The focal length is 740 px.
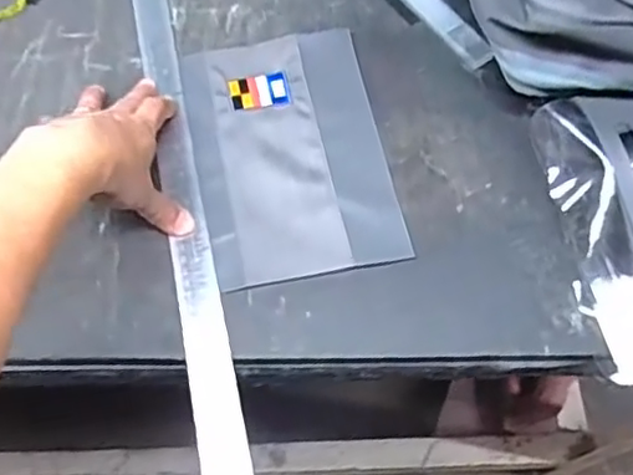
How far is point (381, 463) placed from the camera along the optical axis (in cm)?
116.7

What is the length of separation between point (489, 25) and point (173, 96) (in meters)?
0.261

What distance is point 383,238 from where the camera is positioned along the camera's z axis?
56.7cm

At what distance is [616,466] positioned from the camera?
1352 millimetres

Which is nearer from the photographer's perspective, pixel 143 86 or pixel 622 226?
pixel 622 226

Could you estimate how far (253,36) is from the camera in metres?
0.654

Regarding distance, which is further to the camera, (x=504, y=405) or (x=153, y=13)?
(x=504, y=405)

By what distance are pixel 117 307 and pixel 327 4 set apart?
338mm

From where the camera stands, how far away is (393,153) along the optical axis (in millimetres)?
607

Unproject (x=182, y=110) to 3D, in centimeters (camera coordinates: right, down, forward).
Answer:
(-11.2, -10.6, 61.6)

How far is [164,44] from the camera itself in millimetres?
647

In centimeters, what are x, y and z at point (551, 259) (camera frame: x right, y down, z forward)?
(18.1, 1.7, 57.2)

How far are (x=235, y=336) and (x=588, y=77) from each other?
0.326 meters

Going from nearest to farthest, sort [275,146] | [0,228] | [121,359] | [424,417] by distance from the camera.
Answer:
[0,228] → [121,359] → [275,146] → [424,417]

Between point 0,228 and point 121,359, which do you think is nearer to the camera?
point 0,228

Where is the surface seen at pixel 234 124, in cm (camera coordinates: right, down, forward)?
(-6.8, -9.3, 61.3)

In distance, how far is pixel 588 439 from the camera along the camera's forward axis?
3.983ft

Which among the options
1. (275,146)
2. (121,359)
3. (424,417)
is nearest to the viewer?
(121,359)

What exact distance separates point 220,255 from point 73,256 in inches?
4.38

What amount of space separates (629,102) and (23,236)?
44.2 centimetres

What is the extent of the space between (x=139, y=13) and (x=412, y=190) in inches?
11.54

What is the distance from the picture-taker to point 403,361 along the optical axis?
0.546 metres

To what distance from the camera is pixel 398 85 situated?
637 mm
